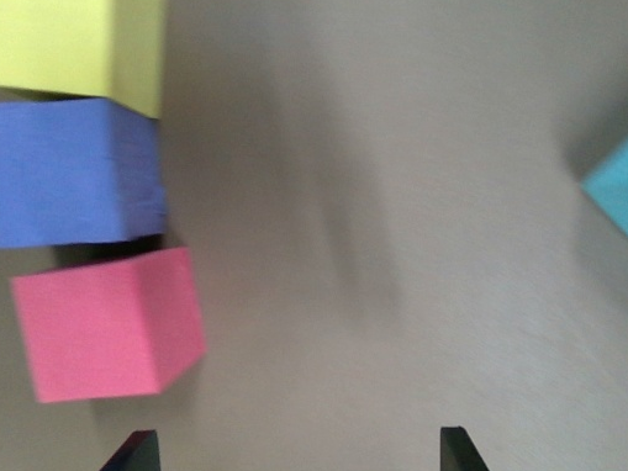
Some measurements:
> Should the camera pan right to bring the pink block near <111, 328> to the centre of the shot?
no
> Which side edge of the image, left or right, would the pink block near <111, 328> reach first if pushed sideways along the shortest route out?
left
